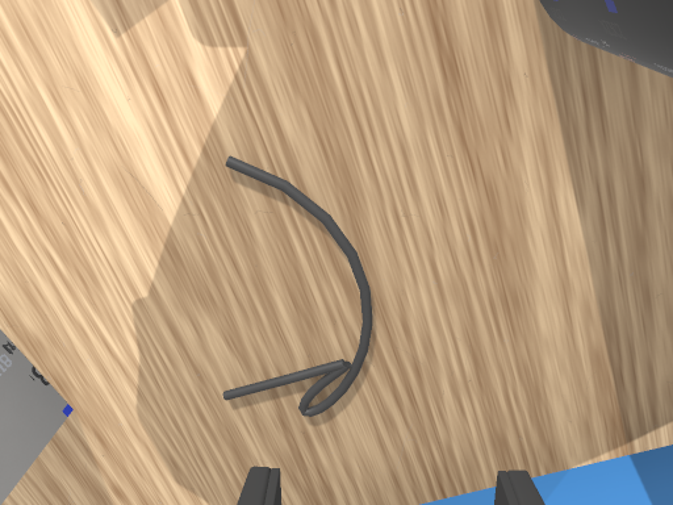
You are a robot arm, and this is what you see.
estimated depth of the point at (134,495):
31.2cm
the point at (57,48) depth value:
21.3cm
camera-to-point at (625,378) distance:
24.7cm
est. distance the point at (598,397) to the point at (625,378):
1.4cm
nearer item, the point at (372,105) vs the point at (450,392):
The point at (372,105)
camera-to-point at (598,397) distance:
25.3cm
